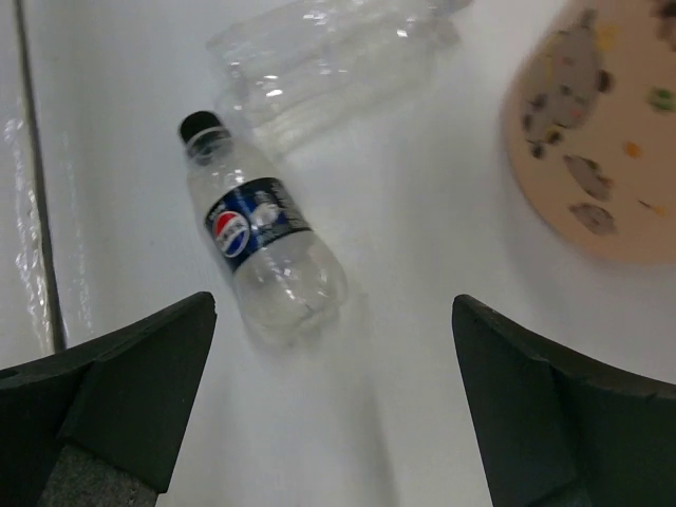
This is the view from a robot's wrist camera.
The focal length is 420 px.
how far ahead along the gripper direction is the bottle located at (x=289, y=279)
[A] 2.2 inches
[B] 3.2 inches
A
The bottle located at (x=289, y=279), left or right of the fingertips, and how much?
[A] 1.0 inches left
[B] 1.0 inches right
A
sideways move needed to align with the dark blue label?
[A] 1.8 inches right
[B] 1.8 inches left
B
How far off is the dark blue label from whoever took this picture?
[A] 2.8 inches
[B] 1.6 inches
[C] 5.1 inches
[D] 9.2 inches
D
